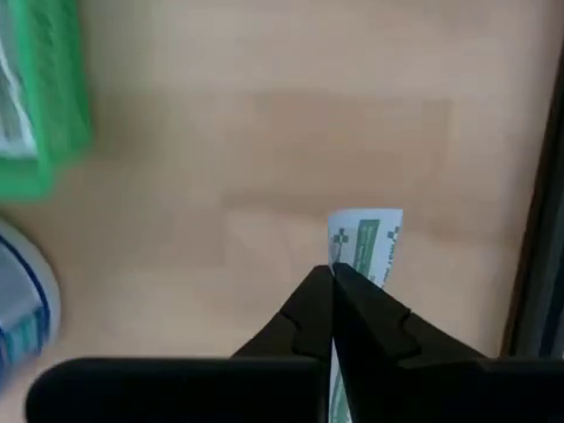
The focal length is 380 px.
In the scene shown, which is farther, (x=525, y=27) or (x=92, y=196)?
(x=92, y=196)

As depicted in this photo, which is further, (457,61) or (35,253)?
(35,253)

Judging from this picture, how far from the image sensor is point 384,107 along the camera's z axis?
18.0cm

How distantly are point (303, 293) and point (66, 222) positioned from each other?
0.571ft

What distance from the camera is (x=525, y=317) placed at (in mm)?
193

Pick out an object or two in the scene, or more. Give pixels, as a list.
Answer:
- narrow pale strip (364,237)

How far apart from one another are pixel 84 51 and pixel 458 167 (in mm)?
190

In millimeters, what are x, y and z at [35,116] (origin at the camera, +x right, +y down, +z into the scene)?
(-88, -34, 136)

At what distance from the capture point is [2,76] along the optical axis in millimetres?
145

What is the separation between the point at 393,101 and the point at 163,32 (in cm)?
11.2

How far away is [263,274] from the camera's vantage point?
20.7 cm

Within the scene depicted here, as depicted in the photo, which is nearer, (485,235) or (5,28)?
(5,28)

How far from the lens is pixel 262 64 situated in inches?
7.05

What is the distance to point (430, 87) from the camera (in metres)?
0.18

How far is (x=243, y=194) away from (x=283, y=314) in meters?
0.13

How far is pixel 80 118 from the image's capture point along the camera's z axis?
17.6cm

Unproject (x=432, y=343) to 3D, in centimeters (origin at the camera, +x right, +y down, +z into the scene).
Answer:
(2.5, 2.2, 6.1)

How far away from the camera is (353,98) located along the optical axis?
0.590 ft
